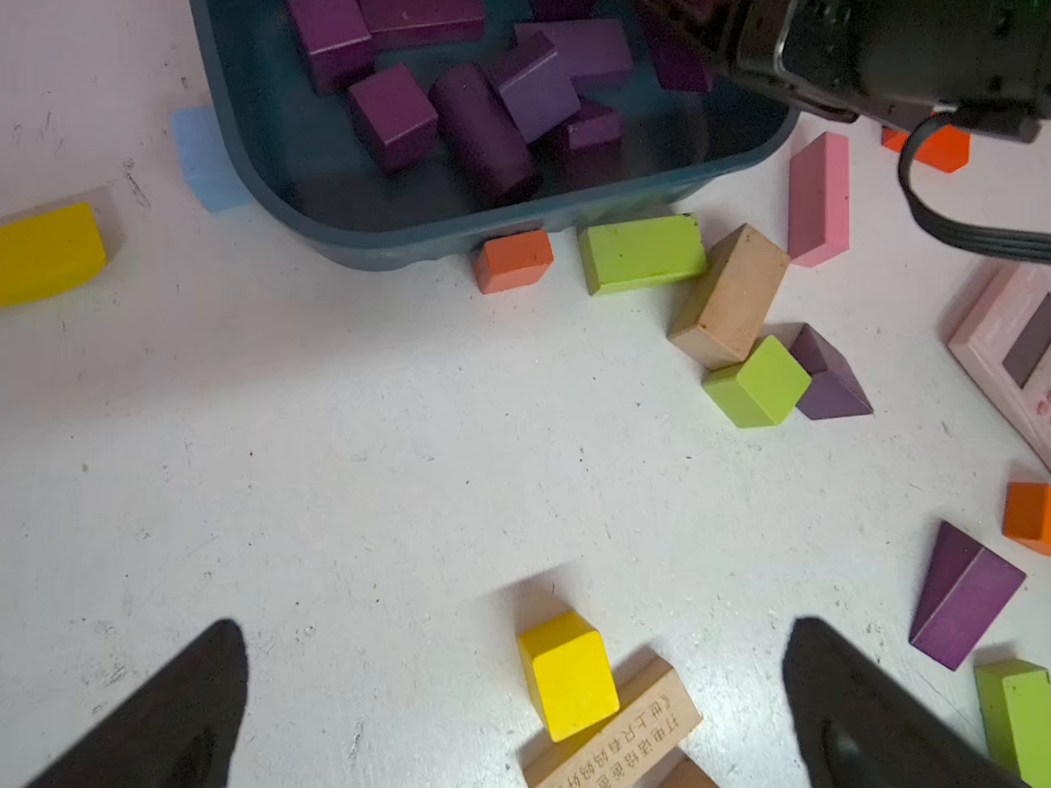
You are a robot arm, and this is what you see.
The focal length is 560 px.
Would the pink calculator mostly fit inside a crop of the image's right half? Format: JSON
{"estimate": "yes"}
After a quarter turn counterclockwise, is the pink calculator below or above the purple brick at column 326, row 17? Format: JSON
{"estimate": "above"}
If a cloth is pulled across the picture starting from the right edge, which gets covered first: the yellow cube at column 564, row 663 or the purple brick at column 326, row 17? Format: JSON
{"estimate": "the yellow cube"}
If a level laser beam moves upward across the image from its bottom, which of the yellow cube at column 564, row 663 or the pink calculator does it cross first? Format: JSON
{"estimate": "the yellow cube"}
